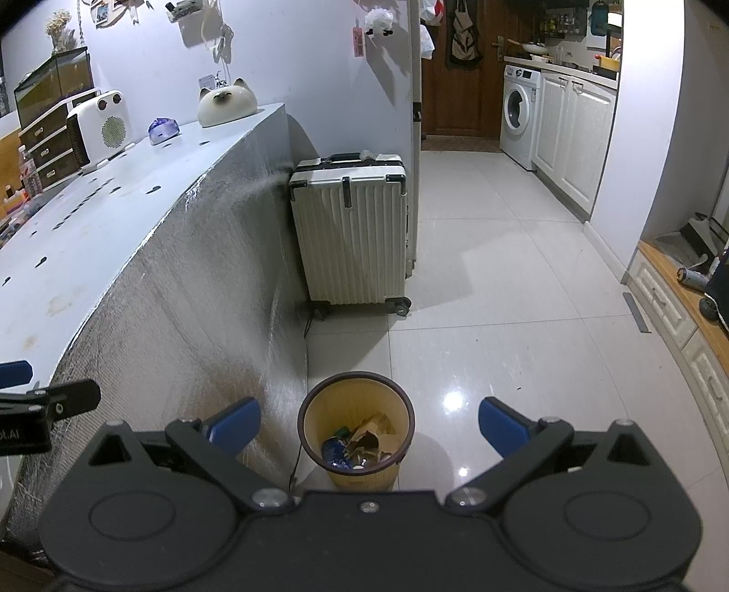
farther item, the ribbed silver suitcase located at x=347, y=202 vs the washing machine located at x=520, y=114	washing machine
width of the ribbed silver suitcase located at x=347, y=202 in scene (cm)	34
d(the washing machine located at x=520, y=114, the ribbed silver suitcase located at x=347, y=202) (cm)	212
